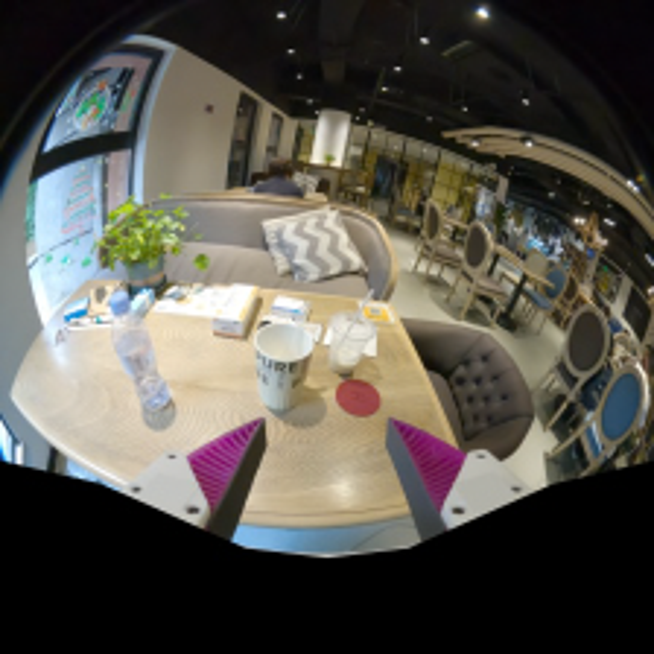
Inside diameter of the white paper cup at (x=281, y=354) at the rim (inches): 3.2
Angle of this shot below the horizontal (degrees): 36
